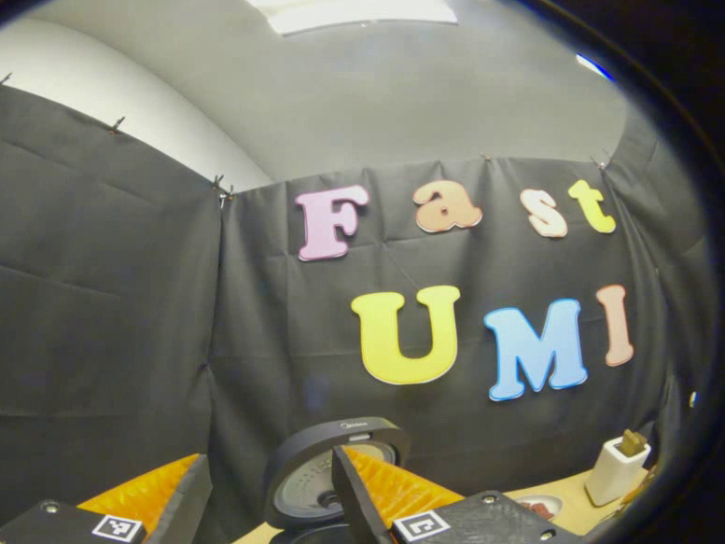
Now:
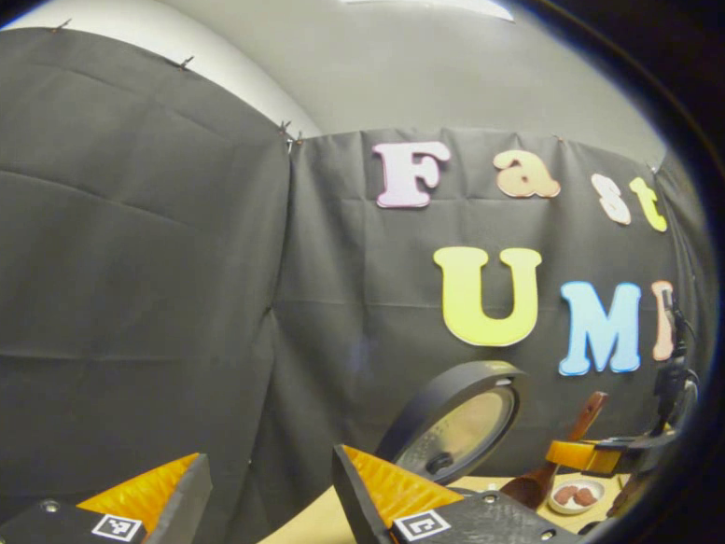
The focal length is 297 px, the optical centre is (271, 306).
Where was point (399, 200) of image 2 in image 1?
[319, 252]
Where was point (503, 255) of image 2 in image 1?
[420, 295]
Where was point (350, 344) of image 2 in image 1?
[279, 392]
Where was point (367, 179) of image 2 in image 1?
[289, 233]
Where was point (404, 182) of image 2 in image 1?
[323, 233]
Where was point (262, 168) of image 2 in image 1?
[193, 230]
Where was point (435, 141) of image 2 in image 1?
[355, 184]
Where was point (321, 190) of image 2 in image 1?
[248, 248]
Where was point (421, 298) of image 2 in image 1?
[342, 345]
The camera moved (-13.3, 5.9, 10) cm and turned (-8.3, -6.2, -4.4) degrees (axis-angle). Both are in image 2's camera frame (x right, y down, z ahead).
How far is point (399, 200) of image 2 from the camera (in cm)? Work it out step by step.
Same point in image 1: (319, 252)
Lens distortion: too large to triangulate
Depth by eye ≈ 91.6 cm
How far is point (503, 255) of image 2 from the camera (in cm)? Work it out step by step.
Same point in image 1: (420, 295)
Lens distortion: too large to triangulate
Depth by eye ≈ 69.4 cm
